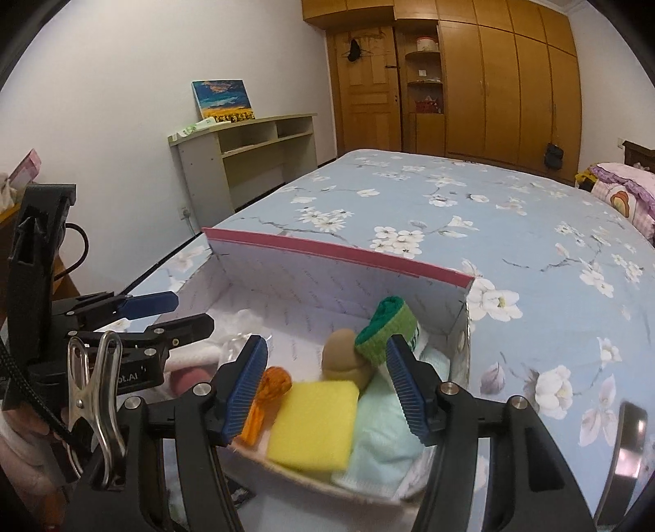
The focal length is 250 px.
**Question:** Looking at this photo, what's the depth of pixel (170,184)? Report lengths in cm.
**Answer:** 122.6 centimeters.

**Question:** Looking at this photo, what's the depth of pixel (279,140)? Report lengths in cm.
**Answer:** 150.3 centimeters.

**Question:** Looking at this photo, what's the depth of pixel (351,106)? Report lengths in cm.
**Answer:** 275.2 centimeters.

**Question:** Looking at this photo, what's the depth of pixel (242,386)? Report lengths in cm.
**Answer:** 8.1 centimeters.

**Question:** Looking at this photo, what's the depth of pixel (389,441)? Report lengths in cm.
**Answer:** 13.8 centimeters.

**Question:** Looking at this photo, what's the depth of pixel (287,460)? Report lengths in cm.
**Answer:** 13.1 centimeters.

